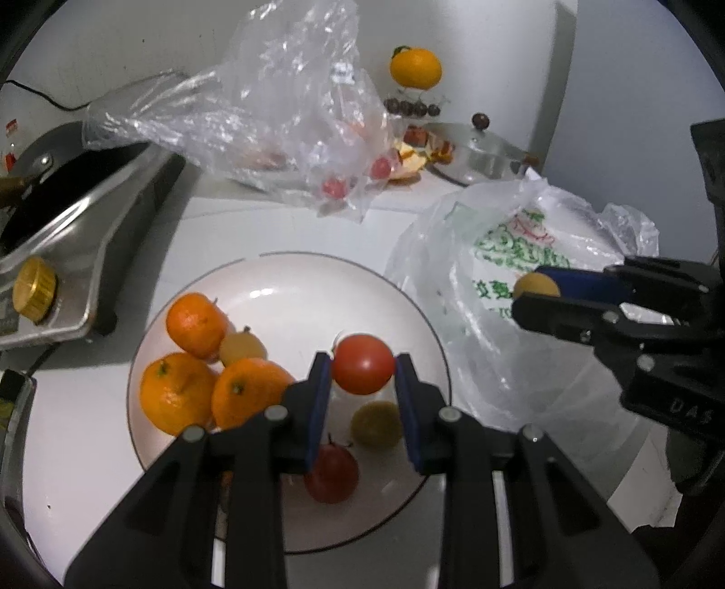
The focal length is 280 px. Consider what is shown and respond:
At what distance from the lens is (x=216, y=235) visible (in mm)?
249

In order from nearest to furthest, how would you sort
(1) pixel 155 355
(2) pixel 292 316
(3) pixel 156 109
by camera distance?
(1) pixel 155 355 < (2) pixel 292 316 < (3) pixel 156 109

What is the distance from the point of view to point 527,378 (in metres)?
0.162

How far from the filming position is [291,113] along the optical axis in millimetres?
229

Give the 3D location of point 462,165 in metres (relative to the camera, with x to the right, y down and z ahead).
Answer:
(0.145, -0.180, 0.344)

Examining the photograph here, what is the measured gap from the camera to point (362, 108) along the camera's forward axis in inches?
10.54

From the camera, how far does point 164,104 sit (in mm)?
237

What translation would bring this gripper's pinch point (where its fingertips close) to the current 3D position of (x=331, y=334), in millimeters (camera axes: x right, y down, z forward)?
(-18, -9, 42)

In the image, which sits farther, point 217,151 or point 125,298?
point 217,151

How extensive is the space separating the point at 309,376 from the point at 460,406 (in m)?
0.098

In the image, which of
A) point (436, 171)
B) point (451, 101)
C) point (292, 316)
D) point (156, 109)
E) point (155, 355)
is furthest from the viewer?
point (451, 101)

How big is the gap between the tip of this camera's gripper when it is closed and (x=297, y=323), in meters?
0.063

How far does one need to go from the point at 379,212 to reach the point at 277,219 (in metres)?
0.109

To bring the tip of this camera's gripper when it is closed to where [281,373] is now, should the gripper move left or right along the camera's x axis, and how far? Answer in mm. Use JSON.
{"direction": "left", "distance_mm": 36}

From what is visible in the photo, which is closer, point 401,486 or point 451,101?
point 401,486

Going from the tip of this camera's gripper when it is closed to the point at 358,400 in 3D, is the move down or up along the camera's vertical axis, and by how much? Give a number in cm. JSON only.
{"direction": "down", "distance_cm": 2.4}

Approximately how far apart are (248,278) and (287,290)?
28 mm

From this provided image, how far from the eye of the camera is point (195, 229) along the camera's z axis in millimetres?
257

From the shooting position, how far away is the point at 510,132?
65.5 cm

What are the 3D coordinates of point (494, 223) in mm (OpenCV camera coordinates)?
(132, -68, 244)

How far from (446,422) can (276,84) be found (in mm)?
284

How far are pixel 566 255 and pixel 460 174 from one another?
187 mm

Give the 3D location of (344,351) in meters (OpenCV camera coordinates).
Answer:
(-0.007, 0.024, 0.114)

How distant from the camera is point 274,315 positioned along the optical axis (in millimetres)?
177

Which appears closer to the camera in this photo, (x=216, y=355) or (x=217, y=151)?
(x=216, y=355)

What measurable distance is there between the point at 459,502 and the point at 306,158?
0.291 m

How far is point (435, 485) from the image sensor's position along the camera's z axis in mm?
117
